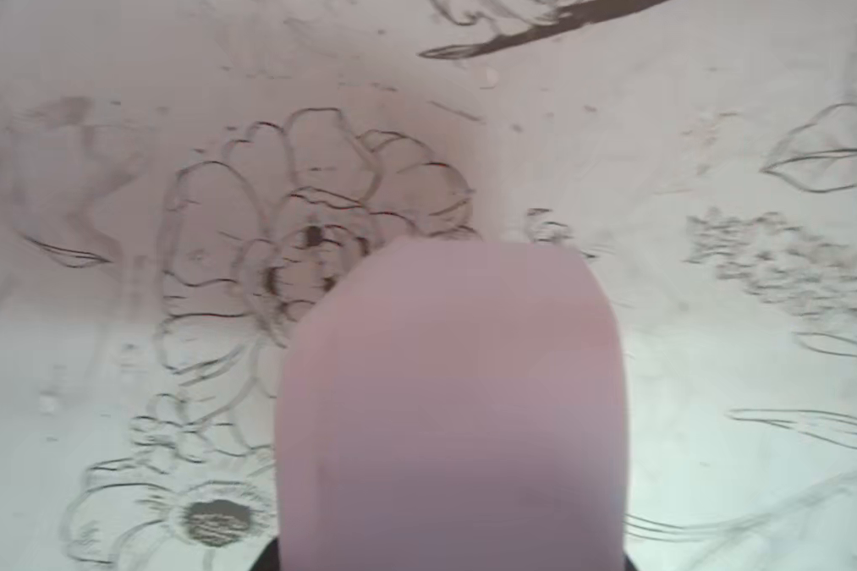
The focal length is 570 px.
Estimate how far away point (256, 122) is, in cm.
18.5
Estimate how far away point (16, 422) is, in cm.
18.6
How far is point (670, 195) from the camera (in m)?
0.188
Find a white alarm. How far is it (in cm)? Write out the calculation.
Pixel: (453, 421)
Endpoints: (278, 504), (625, 504)
Size in the image = 625 − 278 = 347 px
True size ≈ 4.5 cm
Distance from the camera = focal length × true size ÷ size in the image = 570 × 4.5 ÷ 347 = 7.4 cm
